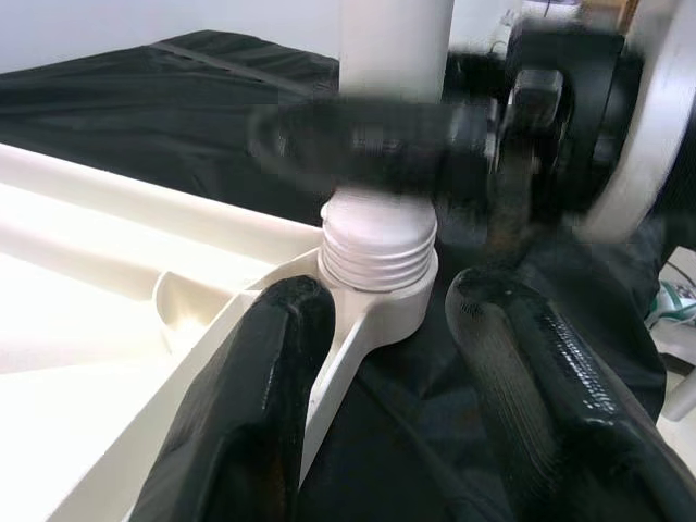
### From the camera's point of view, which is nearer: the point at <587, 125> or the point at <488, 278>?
the point at <488, 278>

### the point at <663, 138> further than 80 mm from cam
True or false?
true

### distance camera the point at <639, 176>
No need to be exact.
approximately 104 mm

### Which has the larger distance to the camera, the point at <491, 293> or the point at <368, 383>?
the point at <368, 383>

